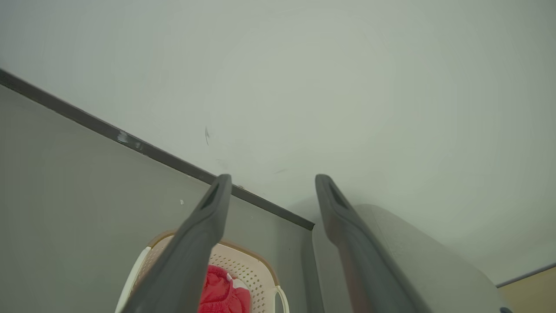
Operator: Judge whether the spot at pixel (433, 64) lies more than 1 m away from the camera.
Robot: no
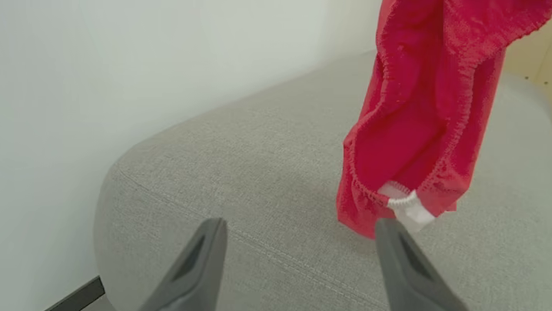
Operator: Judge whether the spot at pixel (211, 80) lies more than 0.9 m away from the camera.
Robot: no
